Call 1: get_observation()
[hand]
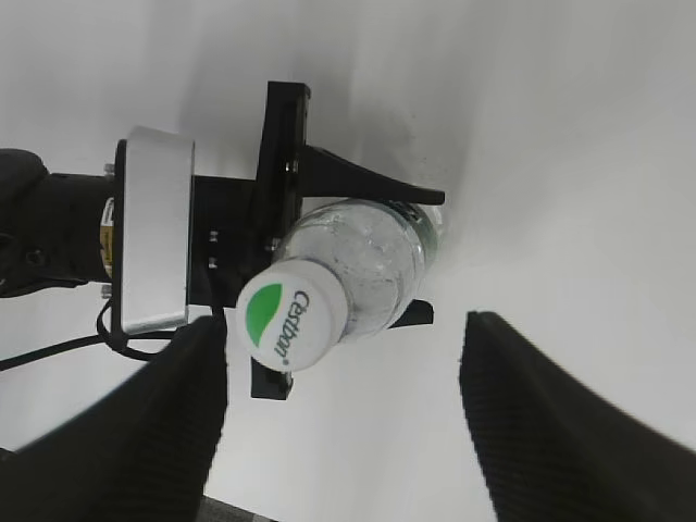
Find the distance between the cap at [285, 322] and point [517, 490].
roughly 7.3 cm

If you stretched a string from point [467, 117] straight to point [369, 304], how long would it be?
roughly 16.2 cm

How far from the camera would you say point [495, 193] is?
roughly 30.4 cm

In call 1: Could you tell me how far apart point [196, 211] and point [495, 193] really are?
roughly 16.6 cm

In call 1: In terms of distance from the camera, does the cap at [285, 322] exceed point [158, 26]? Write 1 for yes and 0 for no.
0

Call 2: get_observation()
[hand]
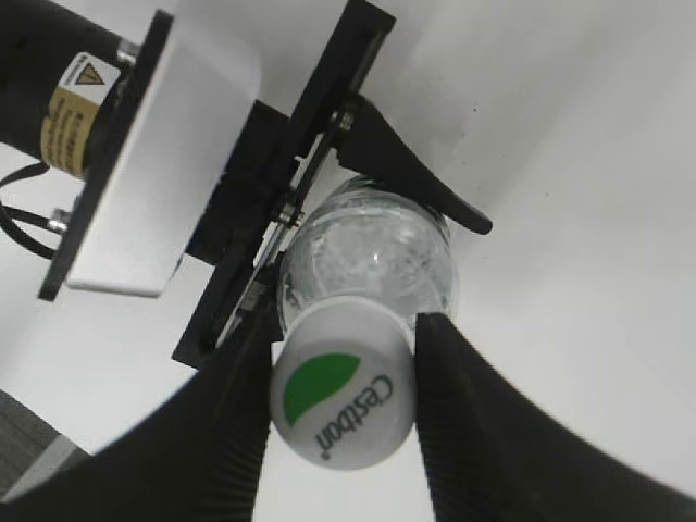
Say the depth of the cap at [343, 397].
roughly 9.1 cm

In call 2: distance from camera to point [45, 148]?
roughly 17.7 cm

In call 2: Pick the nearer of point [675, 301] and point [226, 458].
point [226, 458]

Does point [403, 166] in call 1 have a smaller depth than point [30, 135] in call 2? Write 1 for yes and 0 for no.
0

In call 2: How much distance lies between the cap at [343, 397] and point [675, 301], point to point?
roughly 22.4 cm

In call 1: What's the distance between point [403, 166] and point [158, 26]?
roughly 18.2 cm

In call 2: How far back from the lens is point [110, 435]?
roughly 33.3 cm

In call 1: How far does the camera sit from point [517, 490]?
roughly 9.0 cm

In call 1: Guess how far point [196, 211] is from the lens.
roughly 23.3 cm

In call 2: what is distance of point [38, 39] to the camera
roughly 16.8 cm

